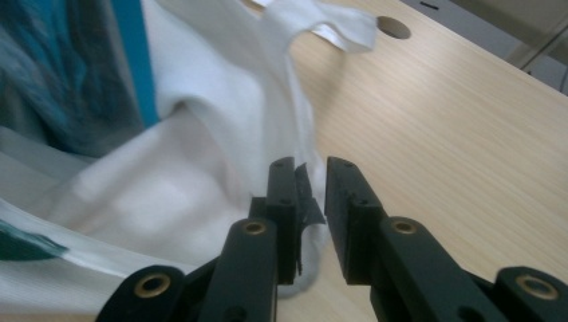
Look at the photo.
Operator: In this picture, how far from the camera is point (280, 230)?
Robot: 77 mm
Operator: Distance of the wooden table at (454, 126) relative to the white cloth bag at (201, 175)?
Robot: 245 mm
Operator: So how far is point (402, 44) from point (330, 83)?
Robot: 142 mm
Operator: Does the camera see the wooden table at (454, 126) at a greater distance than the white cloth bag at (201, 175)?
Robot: Yep
